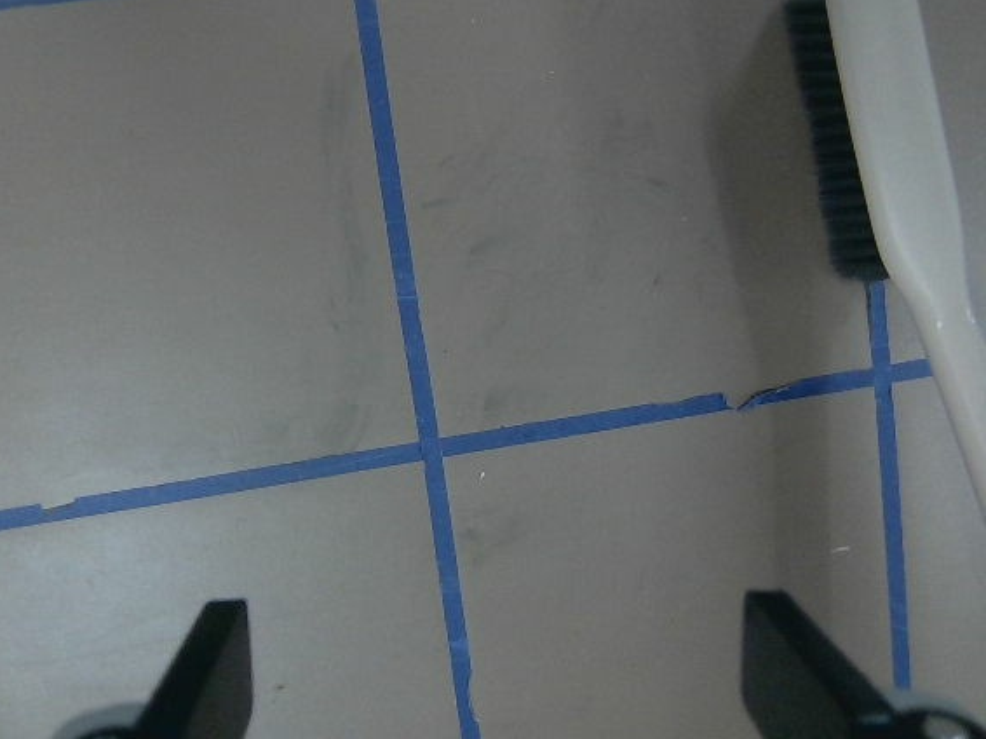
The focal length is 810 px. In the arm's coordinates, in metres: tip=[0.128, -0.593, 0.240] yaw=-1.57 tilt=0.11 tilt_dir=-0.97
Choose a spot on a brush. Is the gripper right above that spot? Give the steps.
Brush: at (898, 164)
Going straight down, the gripper lands at: (416, 421)
Error right in the picture ≈ 0.209 m
Error up in the picture ≈ 0.115 m
Picture right, in the arm's axes = (cos(yaw), sin(yaw)) = (cos(-1.57), sin(-1.57)) = (0.001, -1.000)
Picture up, in the arm's axes = (-sin(yaw), cos(yaw)) = (1.000, 0.001)
Move = error right × picture right + error up × picture up = 0.209 × (0.001, -1.000) + 0.115 × (1.000, 0.001) = (0.115, -0.209) m
Goal = tip + move = (0.128, -0.593) + (0.115, -0.209) = (0.243, -0.802) m
Distance to move = √(0.115² + (-0.209)²) = 0.239 m
Lined up (within 0.02 m)? 0.239 ≥ 0.02, so no
